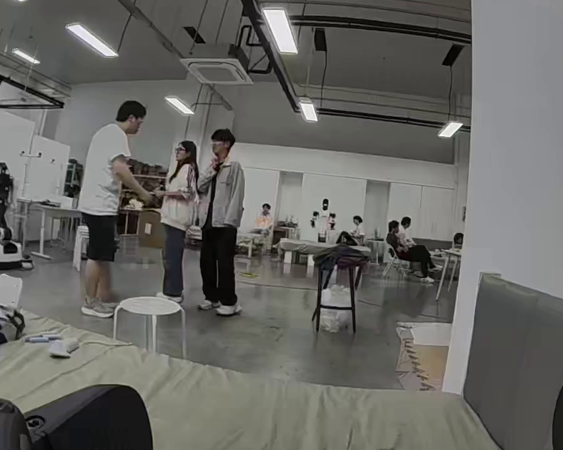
Operator: Give me the depth of the spot at pixel (50, 157).
Robot: 17.8 ft.
Operator: Give me the depth of the spot at pixel (398, 139).
Robot: 28.1 ft.
Operator: Give me the depth of the spot at pixel (123, 332).
Robot: 8.2 ft.
